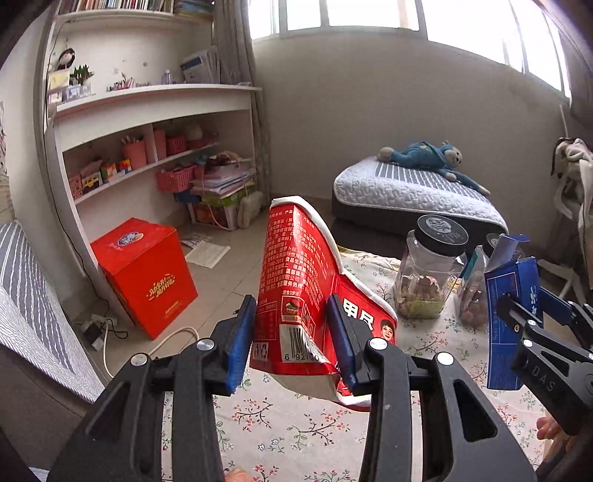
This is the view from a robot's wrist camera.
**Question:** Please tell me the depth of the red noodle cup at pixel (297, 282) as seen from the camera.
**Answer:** ~0.094 m

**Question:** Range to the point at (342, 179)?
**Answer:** ~0.670 m

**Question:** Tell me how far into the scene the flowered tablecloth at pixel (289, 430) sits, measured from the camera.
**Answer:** ~0.215 m

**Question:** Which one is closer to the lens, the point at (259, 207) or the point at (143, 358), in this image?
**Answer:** The point at (143, 358)

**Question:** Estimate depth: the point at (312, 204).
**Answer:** ~1.322 m

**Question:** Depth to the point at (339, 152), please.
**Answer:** ~1.125 m

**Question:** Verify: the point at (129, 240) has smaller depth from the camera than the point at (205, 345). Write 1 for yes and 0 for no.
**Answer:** 0

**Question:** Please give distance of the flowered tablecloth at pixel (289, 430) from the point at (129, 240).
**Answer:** ~0.695 m

